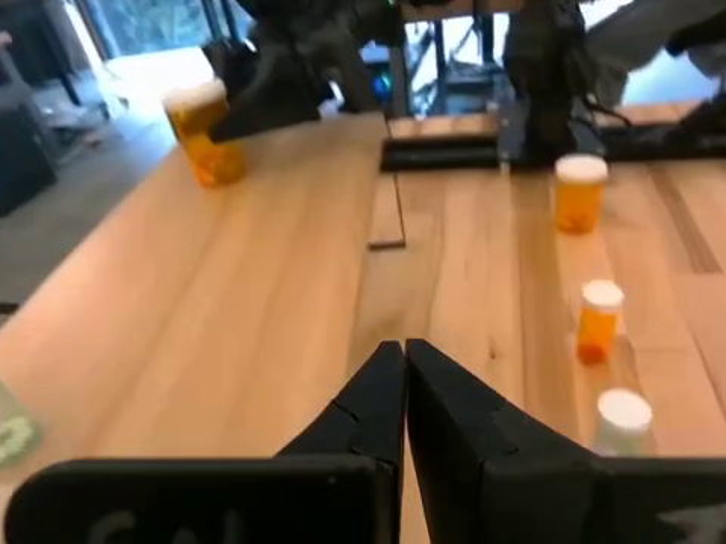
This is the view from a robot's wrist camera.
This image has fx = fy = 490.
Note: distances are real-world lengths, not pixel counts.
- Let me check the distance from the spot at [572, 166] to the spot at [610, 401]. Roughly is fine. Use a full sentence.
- The direct distance between the spot at [572, 166] and the spot at [610, 401] works out to 281 millimetres.
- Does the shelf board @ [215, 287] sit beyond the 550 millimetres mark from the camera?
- No.
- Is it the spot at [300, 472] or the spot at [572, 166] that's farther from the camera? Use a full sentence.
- Between the spot at [300, 472] and the spot at [572, 166], the one lying at greater depth is the spot at [572, 166].
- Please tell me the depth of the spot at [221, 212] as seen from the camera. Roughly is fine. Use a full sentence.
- The spot at [221, 212] appears at a camera distance of 333 millimetres.
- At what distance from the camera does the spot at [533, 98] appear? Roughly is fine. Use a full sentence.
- Relative to the camera, the spot at [533, 98] sits at a depth of 582 millimetres.
